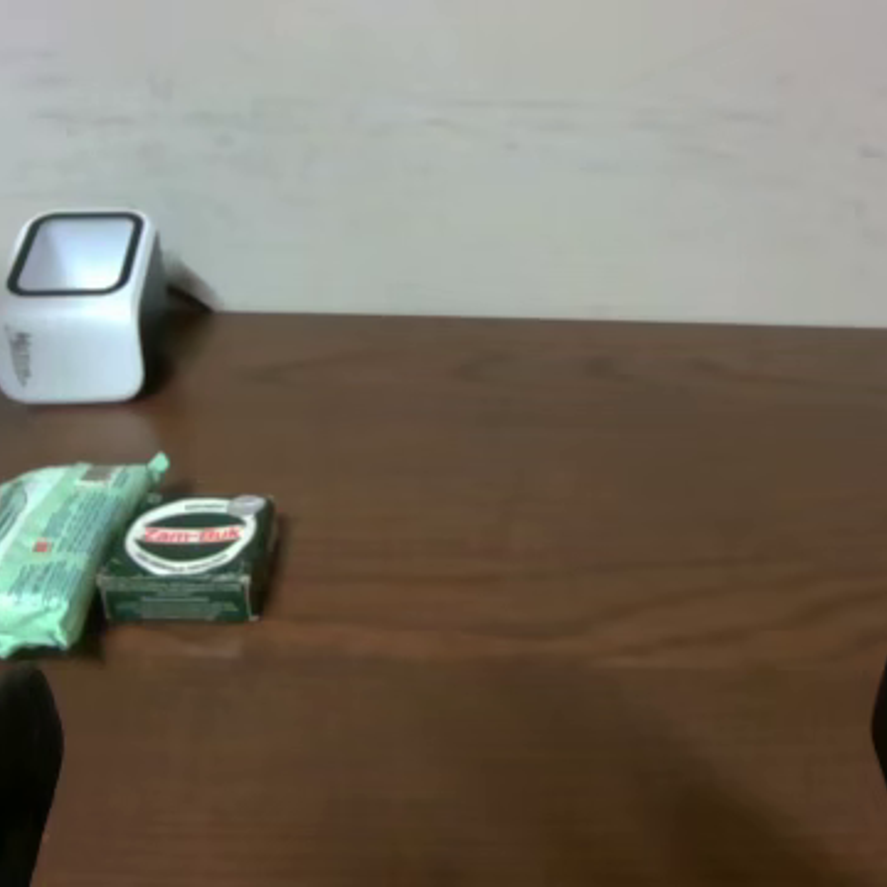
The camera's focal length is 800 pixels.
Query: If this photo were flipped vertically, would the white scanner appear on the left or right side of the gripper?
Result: left
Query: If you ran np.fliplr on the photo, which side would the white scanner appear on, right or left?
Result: right
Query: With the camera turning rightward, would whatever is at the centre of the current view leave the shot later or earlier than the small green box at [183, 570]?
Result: later
